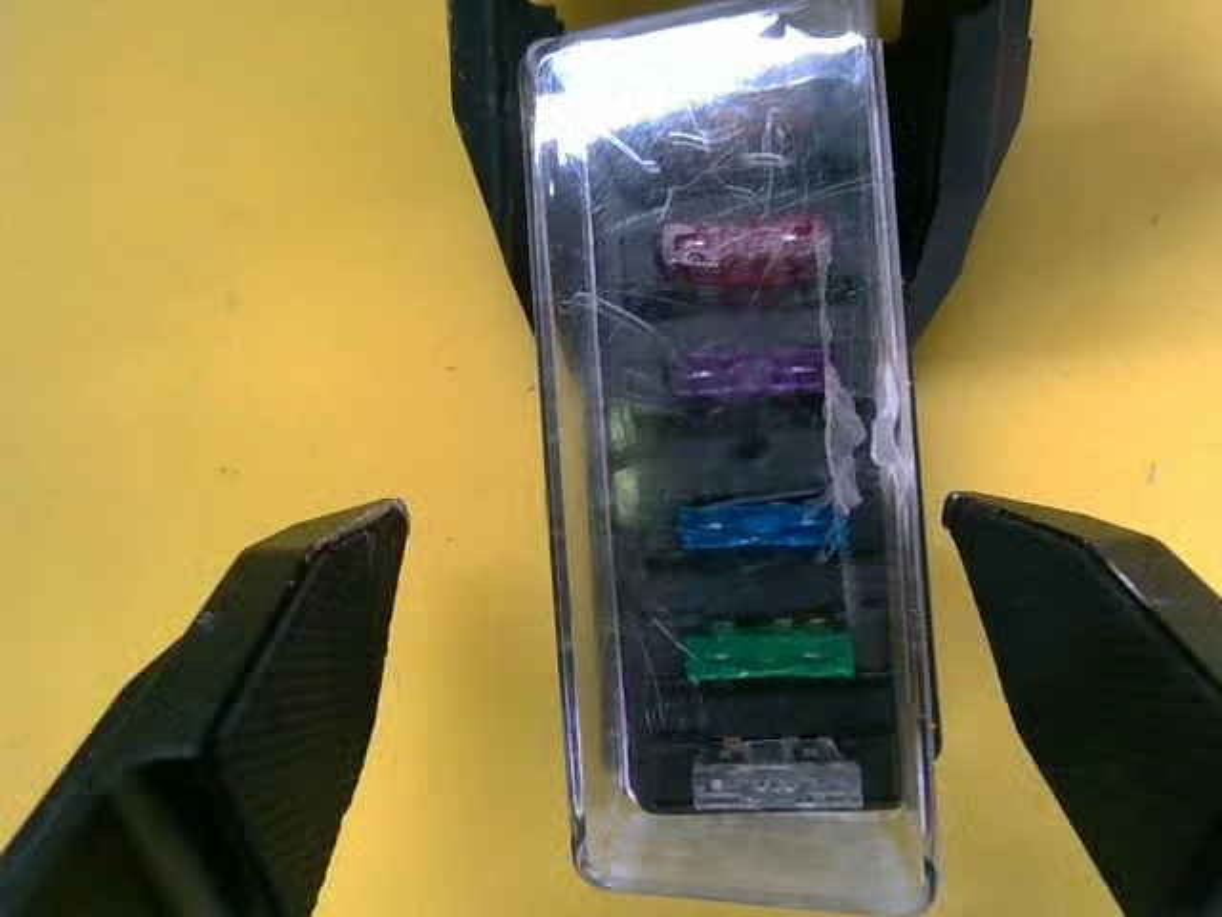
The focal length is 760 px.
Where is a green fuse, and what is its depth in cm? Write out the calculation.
Position in the image: (732, 654)
Endpoints: (686, 654), (852, 649)
Span in pixels = √((852 − 686)² + (654 − 649)²) = 166 px
True span ≈ 2.1 cm
Distance = focal length × true span ÷ span in pixels = 760 × 2.1 ÷ 166 = 9.6 cm
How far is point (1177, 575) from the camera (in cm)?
6.9
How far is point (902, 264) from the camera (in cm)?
10.7
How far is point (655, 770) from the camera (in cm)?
9.9
